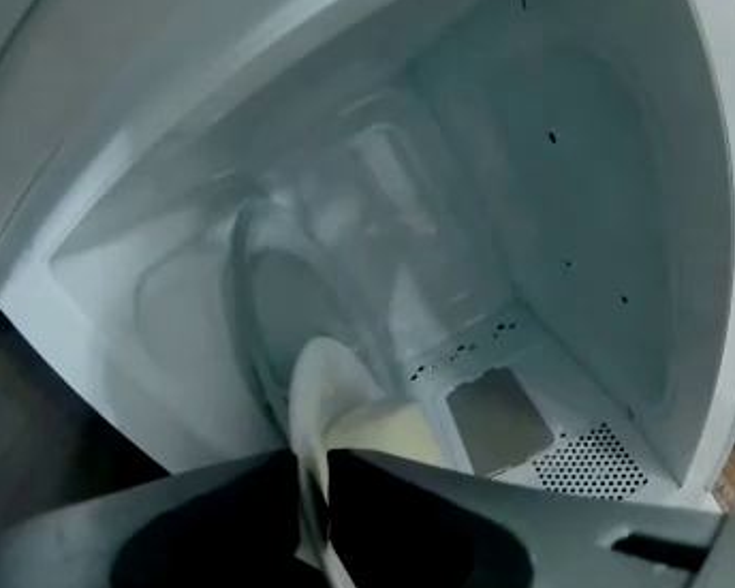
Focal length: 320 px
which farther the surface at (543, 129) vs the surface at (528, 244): The surface at (528, 244).
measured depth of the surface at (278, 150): 27 centimeters.
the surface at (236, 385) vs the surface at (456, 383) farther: The surface at (456, 383).
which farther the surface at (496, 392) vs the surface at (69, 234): The surface at (496, 392).
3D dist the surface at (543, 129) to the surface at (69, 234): 23 centimeters.
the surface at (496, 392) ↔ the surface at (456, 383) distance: 5 centimeters.
